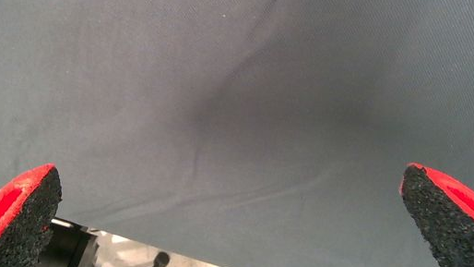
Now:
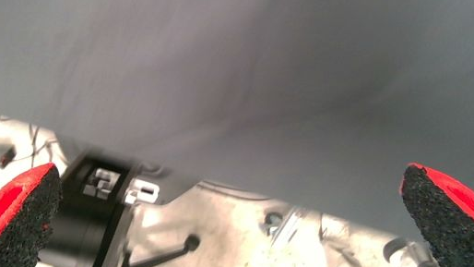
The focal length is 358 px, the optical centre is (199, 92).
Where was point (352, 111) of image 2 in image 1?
[290, 190]
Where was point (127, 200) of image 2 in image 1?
[91, 233]
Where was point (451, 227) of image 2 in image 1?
on the gripper
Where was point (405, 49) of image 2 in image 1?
[335, 141]
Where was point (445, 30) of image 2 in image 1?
[369, 128]
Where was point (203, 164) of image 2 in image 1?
[154, 230]
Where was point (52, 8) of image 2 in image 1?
[10, 91]
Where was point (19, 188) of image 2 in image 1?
on the gripper
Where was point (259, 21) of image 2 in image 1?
[204, 113]
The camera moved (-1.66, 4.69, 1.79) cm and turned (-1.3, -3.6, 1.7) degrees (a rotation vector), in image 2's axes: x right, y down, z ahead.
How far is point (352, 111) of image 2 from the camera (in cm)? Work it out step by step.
In image 1: (290, 190)
Lens distortion: small
With the camera's turn undone = (290, 190) rotated by (1.3, 3.6, -1.7) degrees = (317, 180)
Parallax in y = 180 - 111 = 69 px
Pixels from centre = 180 - 92 = 88 px
Depth = (focal length * move down - pixels from centre * move ahead) / parallax = (358 * 4.69 - 88 * 1.79) / 69 = (1679.02 - 157.52) / 69 = 1521.5 / 69 = 22.1 cm
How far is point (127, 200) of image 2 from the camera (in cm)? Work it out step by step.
In image 1: (91, 233)
Lens distortion: small
With the camera's turn undone = (91, 233) rotated by (1.3, 3.6, -1.7) degrees = (120, 224)
Parallax in y = 224 - 200 = 24 px
Pixels from centre = 224 - 92 = 132 px
Depth = (focal length * move down - pixels from centre * move ahead) / parallax = (358 * 4.69 - 132 * 1.79) / 24 = (1679.02 - 236.28) / 24 = 1442.74 / 24 = 60.1 cm
